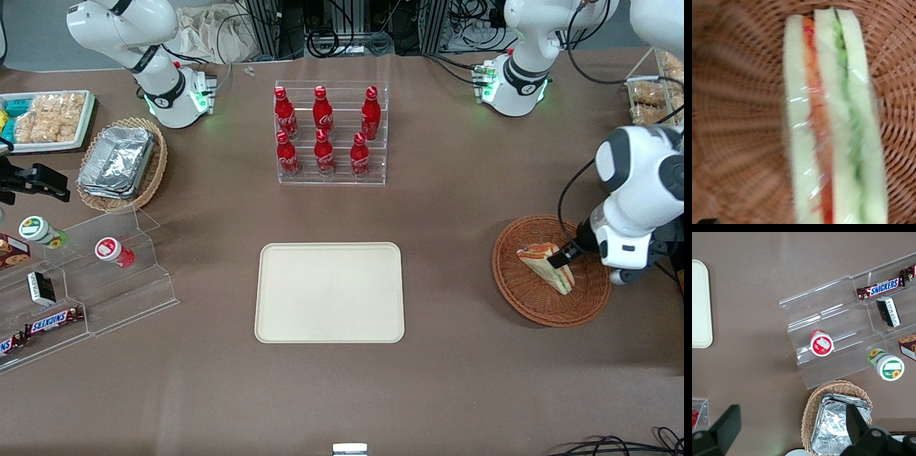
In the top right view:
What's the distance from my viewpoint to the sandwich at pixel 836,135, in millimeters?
The depth is 228 millimeters.
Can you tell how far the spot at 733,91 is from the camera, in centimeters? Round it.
It's about 30 centimeters away.
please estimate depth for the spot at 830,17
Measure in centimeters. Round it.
I'd estimate 25 centimeters.
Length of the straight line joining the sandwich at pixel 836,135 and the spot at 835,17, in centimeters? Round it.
Looks like 8 centimeters.
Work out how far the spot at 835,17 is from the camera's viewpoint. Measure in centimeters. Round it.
Its depth is about 25 centimeters.
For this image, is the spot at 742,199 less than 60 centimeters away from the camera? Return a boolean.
true
